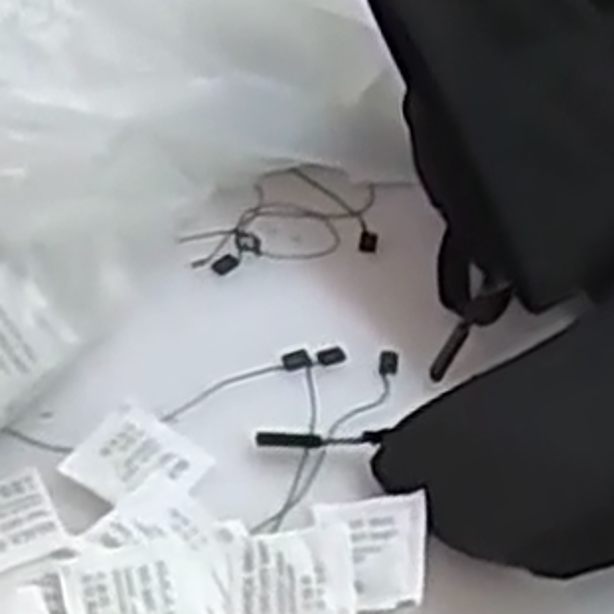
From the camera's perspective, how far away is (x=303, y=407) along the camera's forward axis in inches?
21.13

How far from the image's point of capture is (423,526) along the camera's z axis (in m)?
0.483

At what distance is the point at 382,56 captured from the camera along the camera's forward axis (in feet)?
2.023

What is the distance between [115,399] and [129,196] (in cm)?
7.8

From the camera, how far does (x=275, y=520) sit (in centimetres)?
49.2

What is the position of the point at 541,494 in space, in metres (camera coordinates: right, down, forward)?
(0.075, 0.060, 0.459)

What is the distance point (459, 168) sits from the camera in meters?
0.586

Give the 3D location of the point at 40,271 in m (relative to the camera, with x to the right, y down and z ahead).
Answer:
(-0.101, -0.014, 0.531)

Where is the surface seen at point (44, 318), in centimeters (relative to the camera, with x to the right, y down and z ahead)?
(-9.5, 0.4, 51.0)

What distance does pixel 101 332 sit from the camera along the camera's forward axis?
1.794 feet

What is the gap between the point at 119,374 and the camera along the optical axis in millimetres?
538

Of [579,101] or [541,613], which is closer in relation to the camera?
[541,613]

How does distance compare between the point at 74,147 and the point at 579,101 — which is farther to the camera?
the point at 579,101

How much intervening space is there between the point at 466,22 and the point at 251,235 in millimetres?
128

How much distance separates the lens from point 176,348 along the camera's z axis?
0.551 meters

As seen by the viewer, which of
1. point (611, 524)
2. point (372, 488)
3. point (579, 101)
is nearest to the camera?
point (611, 524)

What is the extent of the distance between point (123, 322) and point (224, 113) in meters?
0.092

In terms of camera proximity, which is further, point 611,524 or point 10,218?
point 10,218

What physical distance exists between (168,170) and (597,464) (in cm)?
20.4

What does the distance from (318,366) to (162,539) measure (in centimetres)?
10.2

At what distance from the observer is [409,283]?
1.901 feet

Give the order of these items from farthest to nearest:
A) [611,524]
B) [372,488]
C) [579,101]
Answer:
[579,101] → [372,488] → [611,524]

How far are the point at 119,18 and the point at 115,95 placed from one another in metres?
0.034
